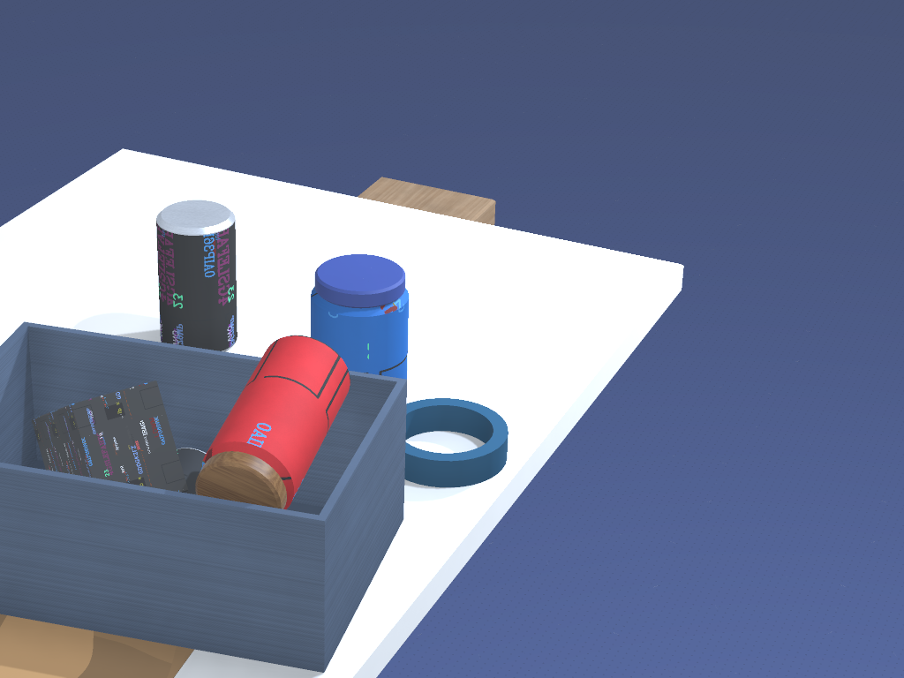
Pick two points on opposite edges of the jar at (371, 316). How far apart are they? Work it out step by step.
Physical span ≈ 7.7 cm
Edges: (311, 316), (408, 316)
Span in pixels = 408 - 311 = 97 px
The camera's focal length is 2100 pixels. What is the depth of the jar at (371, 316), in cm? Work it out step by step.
Depth = focal length * physical span / span in pixels = 2100 * 7.7 / 97 = 166.7 cm
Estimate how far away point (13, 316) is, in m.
1.85
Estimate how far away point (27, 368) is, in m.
1.59
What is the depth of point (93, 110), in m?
4.57
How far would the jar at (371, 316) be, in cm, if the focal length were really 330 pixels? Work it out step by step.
Depth = focal length * physical span / span in pixels = 330 * 7.7 / 97 = 26.2 cm
